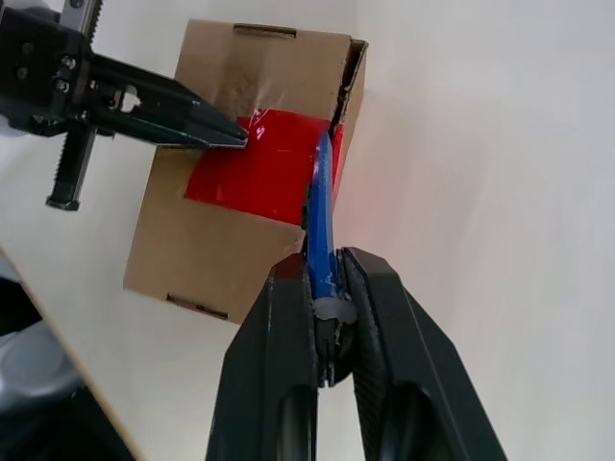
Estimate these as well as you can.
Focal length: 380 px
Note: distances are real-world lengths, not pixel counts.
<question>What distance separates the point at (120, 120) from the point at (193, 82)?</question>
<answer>4.3cm</answer>
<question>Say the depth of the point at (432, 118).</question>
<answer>22.2cm</answer>
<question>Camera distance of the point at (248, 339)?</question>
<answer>6.5cm</answer>
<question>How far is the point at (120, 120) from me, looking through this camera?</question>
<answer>16.8cm</answer>
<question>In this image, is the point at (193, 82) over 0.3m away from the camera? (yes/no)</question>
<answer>No</answer>
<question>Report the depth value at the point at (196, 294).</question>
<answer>18.0cm</answer>
